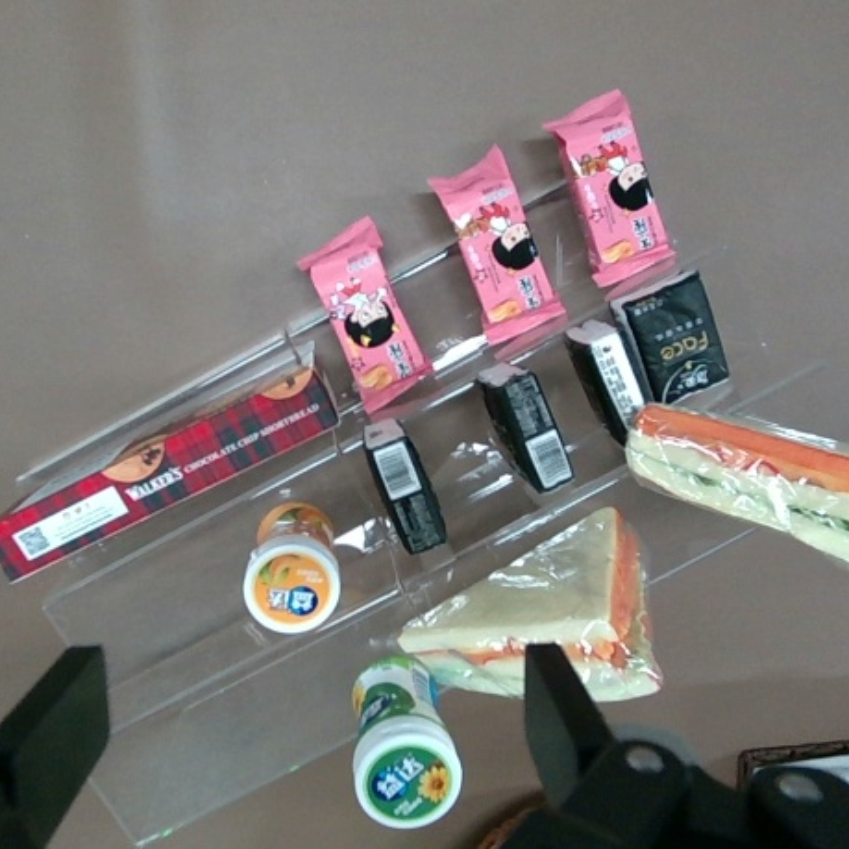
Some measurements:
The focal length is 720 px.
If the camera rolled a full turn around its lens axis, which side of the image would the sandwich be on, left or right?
Right
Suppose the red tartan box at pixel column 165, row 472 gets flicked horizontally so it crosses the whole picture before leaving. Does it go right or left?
Right
